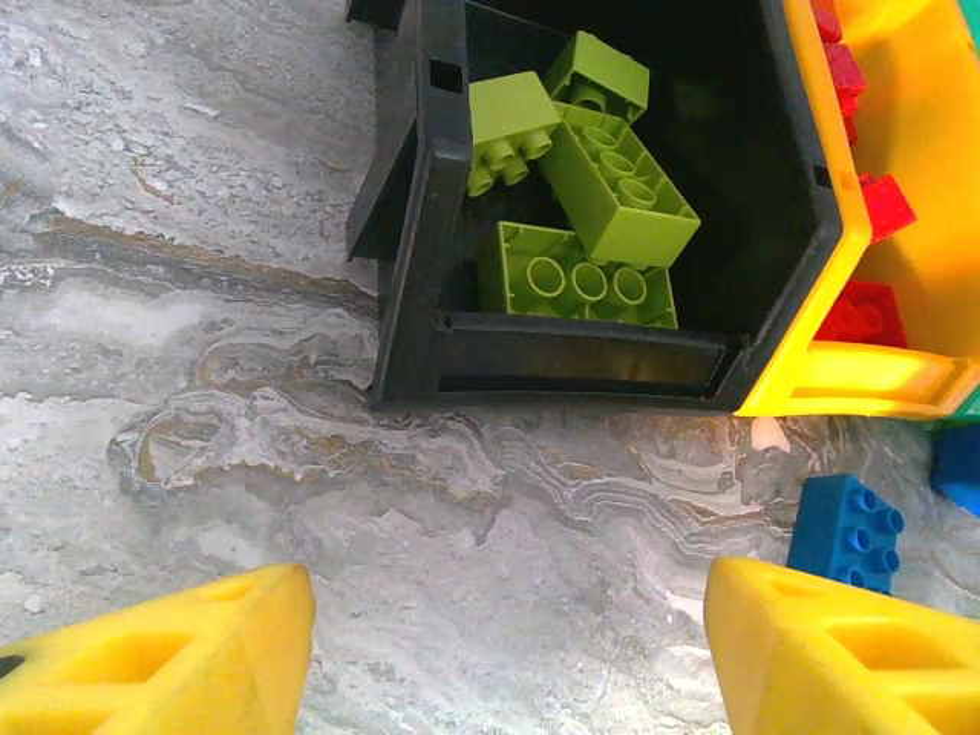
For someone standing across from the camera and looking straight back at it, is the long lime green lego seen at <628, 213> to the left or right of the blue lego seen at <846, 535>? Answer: right
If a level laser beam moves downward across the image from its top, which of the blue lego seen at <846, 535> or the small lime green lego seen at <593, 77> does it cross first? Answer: the small lime green lego
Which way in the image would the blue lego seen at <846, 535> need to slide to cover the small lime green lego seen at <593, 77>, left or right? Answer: left
